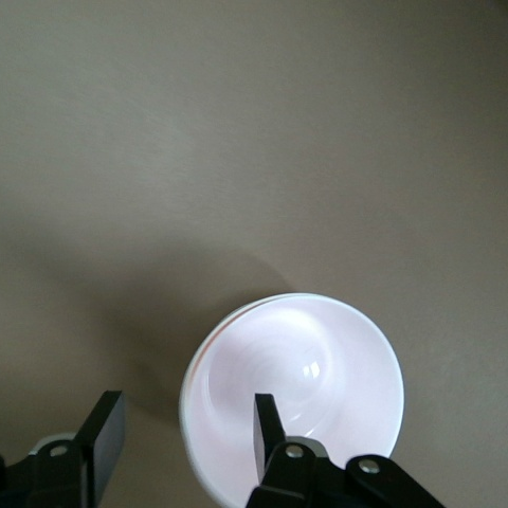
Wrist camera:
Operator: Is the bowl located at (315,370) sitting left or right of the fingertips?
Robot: right
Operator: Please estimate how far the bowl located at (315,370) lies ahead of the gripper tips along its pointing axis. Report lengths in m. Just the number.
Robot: 0.084
